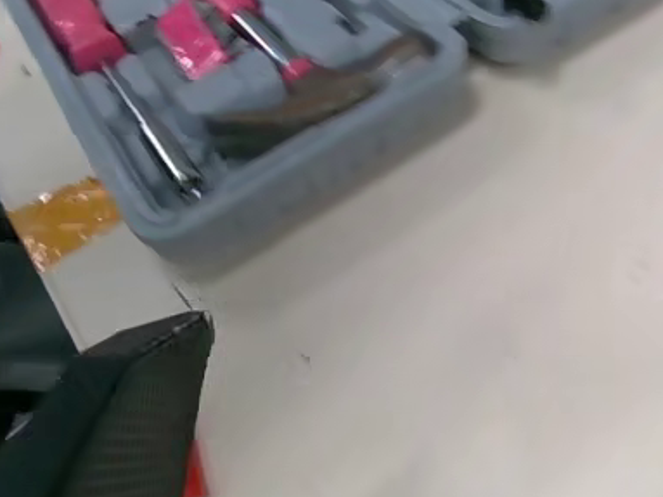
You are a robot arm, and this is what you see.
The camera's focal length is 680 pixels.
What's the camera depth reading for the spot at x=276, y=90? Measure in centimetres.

22.2

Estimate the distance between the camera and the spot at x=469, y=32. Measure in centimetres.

22.2

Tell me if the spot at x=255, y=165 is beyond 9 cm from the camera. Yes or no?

Yes.

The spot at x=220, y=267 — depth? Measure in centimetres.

20.0

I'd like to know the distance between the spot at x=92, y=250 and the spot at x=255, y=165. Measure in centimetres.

6.4

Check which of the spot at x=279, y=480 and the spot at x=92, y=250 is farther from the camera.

spot at x=92, y=250

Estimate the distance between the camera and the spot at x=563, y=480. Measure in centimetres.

14.2

